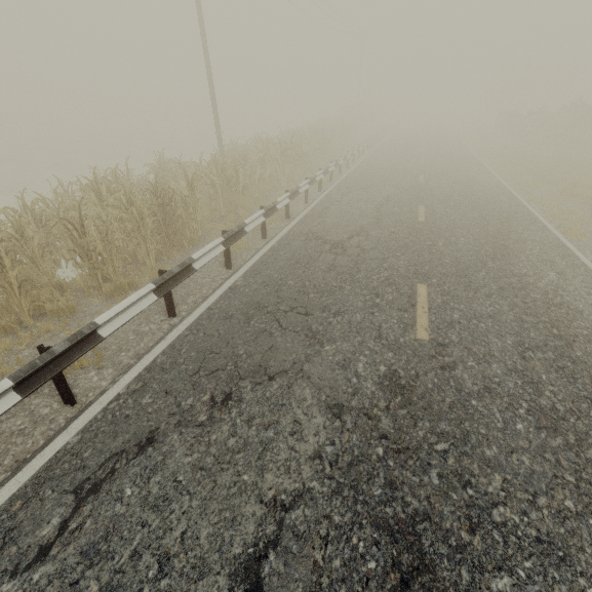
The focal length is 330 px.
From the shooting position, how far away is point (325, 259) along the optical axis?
7.34 metres

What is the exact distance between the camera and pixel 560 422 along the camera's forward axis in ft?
11.8

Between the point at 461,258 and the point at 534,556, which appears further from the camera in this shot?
the point at 461,258

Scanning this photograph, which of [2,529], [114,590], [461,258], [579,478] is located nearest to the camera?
[114,590]

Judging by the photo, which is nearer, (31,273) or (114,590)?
(114,590)

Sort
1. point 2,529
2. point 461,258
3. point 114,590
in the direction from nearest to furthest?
point 114,590 → point 2,529 → point 461,258

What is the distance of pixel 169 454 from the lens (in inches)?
130

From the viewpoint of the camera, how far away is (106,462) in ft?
10.7

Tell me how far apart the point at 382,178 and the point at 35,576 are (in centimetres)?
1601

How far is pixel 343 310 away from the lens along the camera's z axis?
5487mm

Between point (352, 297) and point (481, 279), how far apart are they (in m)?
2.74

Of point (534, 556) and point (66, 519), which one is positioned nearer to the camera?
point (534, 556)

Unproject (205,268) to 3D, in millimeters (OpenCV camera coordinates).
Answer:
(-2057, -640, 7487)

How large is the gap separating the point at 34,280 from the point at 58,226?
239 centimetres

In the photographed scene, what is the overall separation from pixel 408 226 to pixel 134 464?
841 centimetres

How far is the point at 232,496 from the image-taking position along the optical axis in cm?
293

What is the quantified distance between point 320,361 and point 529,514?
249 centimetres

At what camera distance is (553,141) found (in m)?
27.2

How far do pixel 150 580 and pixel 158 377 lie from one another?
2229mm

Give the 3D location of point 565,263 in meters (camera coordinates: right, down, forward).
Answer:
(6.05, -0.74, 7.31)

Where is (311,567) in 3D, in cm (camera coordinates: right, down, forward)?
(11, 201, 248)

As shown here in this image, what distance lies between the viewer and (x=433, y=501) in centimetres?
287
